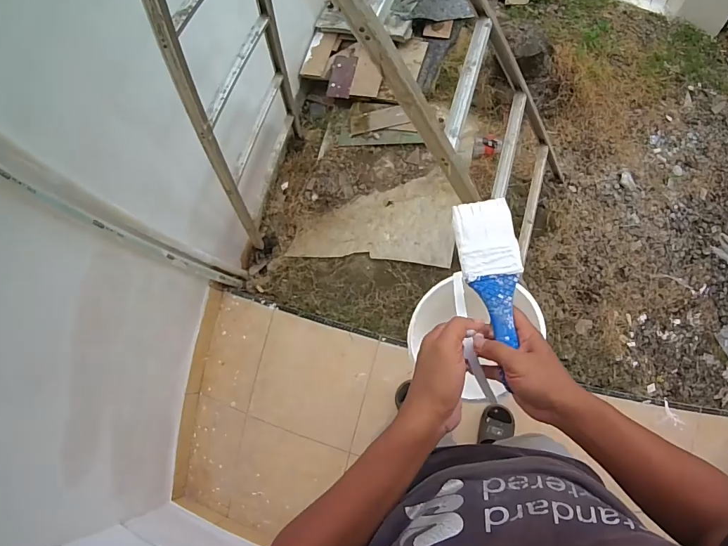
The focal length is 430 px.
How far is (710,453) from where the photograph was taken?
44.01 inches

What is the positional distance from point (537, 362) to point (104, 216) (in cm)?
101.0

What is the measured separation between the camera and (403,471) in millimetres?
351

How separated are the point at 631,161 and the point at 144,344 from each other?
1907mm

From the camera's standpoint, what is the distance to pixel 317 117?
1834 millimetres

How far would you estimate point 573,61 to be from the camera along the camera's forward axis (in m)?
1.493

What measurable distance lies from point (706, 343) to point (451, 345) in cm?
152.5

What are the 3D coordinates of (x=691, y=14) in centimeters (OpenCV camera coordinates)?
(164.3, -138.7, 147.4)

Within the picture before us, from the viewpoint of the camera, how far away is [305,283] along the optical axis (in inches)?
63.46

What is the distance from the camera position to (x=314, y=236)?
1.677 meters

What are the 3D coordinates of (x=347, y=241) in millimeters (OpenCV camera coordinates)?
(-61, -116, 1612)

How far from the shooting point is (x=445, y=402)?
352 mm

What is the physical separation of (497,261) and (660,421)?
127.2 centimetres

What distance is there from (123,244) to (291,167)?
3.040 feet

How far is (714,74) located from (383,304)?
2.011 meters

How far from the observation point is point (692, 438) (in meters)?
1.144

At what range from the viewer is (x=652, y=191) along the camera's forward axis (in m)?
1.429

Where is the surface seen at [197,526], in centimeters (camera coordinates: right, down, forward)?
(-62.2, 87.2, 125.2)
